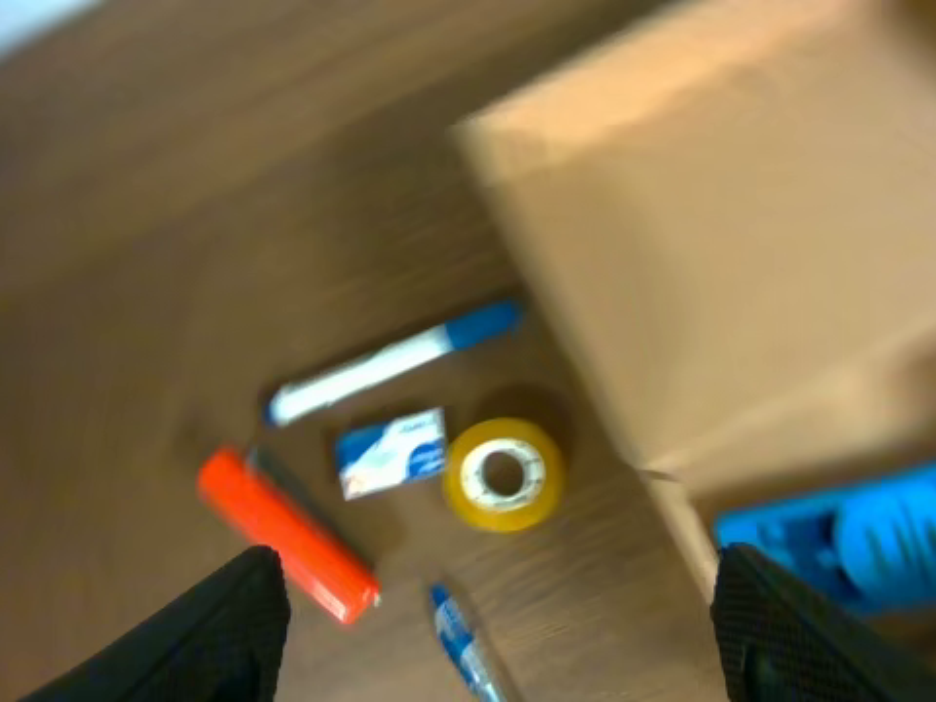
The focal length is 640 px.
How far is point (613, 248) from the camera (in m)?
0.245
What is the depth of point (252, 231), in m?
0.355
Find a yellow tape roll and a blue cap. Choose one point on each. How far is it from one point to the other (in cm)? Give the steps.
Yellow tape roll: at (500, 509), depth ≈ 30.6 cm
Blue cap: at (488, 322), depth ≈ 32.0 cm
Difference in the image plane ≈ 9.1 cm
Depth difference = 32.0 − 30.6 = 1.4 cm
Total distance = √(difference in the image plane² + depth difference²) = √(9.1² + 1.4²) = 9.2 cm
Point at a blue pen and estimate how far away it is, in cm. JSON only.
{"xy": [465, 654], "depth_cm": 31.2}
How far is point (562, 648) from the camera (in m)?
0.314
